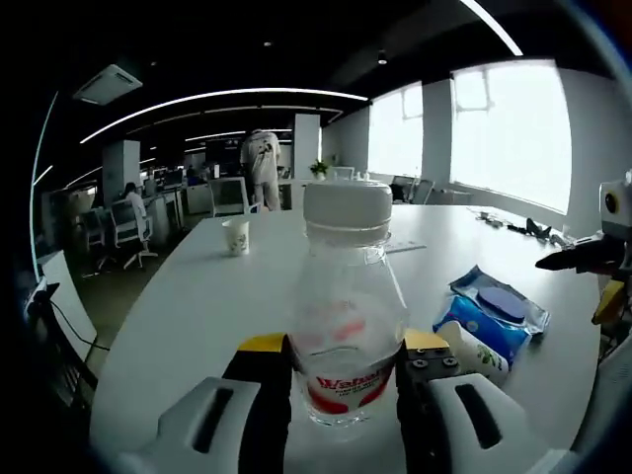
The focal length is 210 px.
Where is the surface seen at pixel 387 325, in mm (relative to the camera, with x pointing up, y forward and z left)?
(-32, 76, -20)

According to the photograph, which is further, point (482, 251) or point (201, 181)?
point (201, 181)

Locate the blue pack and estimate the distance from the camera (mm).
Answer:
(472, 325), 228 mm

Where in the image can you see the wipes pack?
[494,302]

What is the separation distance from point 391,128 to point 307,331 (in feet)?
14.288

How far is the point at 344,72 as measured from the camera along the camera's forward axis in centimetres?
299.4

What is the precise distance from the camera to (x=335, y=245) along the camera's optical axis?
0.231ft

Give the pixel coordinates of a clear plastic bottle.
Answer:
(346, 317)

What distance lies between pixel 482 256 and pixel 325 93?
13.963 ft

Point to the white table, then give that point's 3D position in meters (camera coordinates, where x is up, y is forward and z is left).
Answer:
(198, 306), at (-0.106, 0.287, 0.235)

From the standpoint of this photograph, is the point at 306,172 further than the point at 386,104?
Yes

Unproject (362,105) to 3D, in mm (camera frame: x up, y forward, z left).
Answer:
(3353, 4220, -621)

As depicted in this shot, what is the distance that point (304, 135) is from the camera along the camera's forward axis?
16.710 feet

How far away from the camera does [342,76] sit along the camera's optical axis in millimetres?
3159

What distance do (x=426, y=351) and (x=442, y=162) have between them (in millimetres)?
3220

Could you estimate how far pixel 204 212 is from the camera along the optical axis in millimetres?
3998

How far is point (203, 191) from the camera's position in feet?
12.697

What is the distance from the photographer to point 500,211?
4.557 ft

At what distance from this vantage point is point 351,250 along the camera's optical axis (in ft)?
0.233

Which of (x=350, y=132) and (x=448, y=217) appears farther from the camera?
(x=350, y=132)

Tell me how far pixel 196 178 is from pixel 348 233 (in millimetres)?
5147
